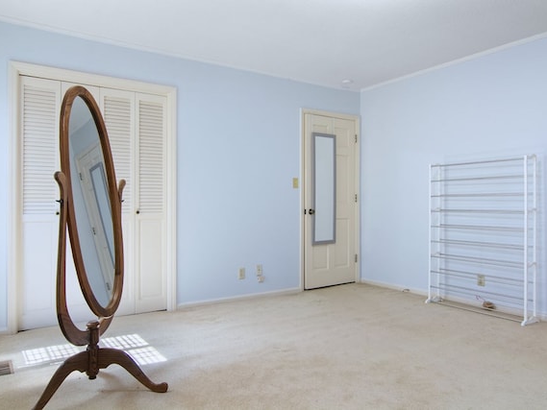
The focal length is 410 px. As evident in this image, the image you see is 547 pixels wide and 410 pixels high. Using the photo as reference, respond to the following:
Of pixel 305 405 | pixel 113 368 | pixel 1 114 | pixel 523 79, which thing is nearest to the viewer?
pixel 305 405

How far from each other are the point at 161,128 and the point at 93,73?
0.72 m

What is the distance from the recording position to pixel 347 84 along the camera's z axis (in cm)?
491

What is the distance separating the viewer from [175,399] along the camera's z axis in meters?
2.13

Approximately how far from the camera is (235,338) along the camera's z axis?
10.2 ft

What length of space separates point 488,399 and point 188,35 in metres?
3.34

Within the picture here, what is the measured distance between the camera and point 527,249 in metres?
3.60

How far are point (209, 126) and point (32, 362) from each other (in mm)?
2488

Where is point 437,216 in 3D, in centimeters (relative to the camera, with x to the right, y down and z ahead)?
(175, 12, 443)

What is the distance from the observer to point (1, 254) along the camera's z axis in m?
3.12

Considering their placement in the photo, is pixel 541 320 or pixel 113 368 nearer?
pixel 113 368

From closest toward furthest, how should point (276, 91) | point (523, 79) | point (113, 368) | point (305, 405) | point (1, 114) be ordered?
point (305, 405), point (113, 368), point (1, 114), point (523, 79), point (276, 91)

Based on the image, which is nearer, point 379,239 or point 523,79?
point 523,79

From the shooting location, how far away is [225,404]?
2.09 meters

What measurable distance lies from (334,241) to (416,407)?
3.00 meters

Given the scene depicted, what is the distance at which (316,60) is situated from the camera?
4.11 meters

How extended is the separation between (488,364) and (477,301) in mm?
1571

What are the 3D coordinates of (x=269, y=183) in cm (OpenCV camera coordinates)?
(-4, -23, 449)

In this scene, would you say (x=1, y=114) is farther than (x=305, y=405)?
Yes

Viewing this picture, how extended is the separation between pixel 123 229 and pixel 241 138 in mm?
1497

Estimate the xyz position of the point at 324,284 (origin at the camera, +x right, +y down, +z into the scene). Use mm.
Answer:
(608, 954, 4939)

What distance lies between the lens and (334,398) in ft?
7.09

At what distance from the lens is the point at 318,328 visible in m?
3.35
